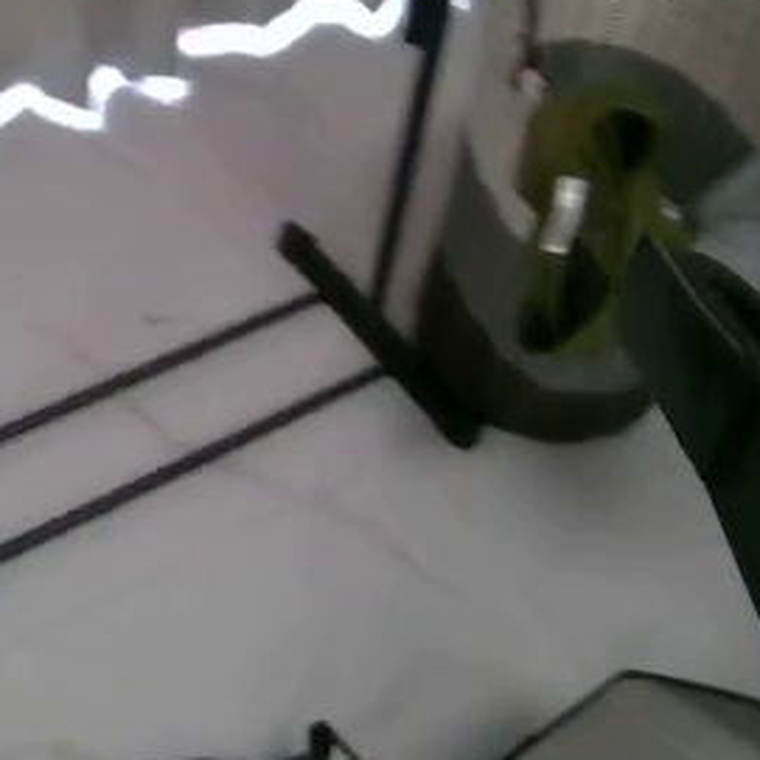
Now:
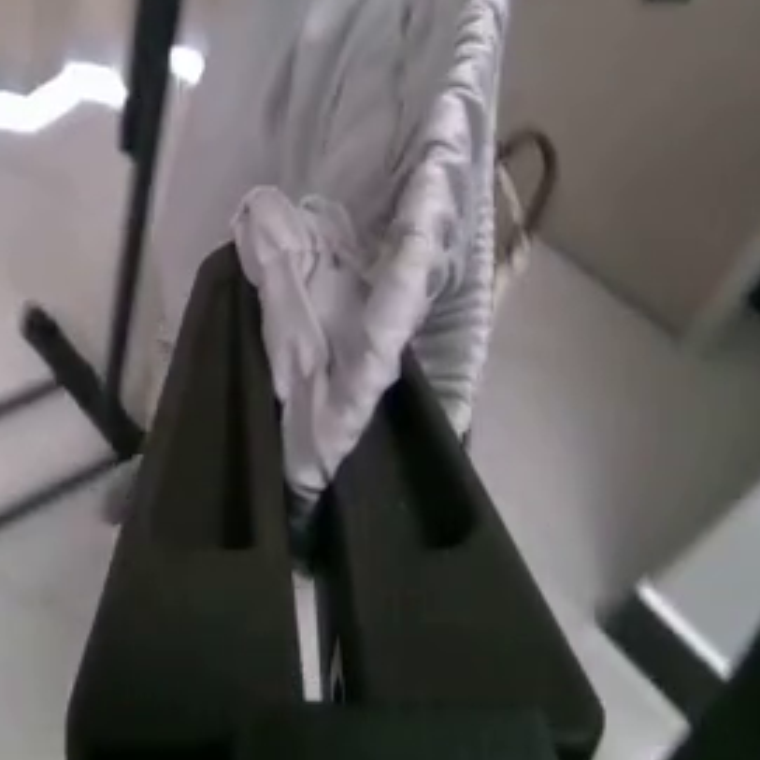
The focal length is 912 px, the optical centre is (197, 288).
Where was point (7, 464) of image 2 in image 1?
[271, 372]
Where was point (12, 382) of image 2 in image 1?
[272, 296]
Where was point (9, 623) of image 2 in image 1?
[286, 522]
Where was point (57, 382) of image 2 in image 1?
[317, 297]
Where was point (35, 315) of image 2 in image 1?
[290, 232]
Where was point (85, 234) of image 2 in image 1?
[330, 152]
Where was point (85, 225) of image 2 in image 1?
[329, 144]
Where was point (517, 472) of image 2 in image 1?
out of view
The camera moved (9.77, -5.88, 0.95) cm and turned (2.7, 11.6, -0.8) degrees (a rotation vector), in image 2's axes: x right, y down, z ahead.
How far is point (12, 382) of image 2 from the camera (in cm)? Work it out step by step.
In image 1: (272, 296)
Lens distortion: small
Corrected for the turn = (272, 296) rotated by (-2.7, -11.6, 0.8) degrees = (86, 339)
Shift in x = 86 - 12 = 74 px
Pixels from centre = 86 - 197 = -111 px
Depth = (focal length * move right - pixels from centre * move ahead) / shift = (912 * 9.77 - (-111) * 0.95) / 74 = (8910.24 - (-105.45)) / 74 = 9015.69 / 74 = 121.8 cm
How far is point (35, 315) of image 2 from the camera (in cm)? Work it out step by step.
In image 1: (290, 232)
Lens distortion: small
Corrected for the turn = (290, 232) rotated by (-2.7, -11.6, 0.8) degrees = (105, 275)
Shift in x = 105 - 35 = 70 px
Pixels from centre = 105 - 197 = -92 px
Depth = (focal length * move right - pixels from centre * move ahead) / shift = (912 * 9.77 - (-92) * 0.95) / 70 = (8910.24 - (-87.4)) / 70 = 8997.64 / 70 = 128.5 cm
